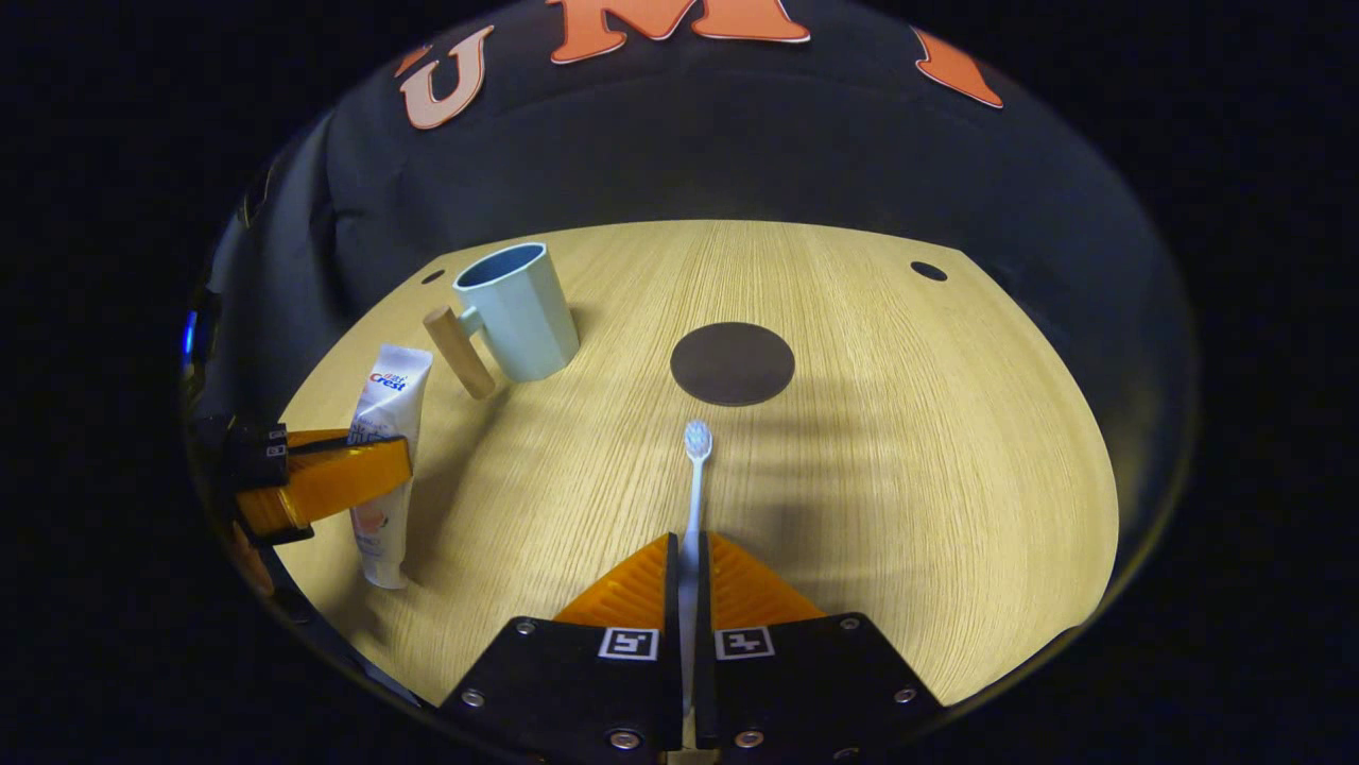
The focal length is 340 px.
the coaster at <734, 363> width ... 93 mm
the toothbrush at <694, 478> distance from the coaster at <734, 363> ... 111 mm
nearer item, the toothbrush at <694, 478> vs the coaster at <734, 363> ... the toothbrush
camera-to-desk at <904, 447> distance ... 181 mm
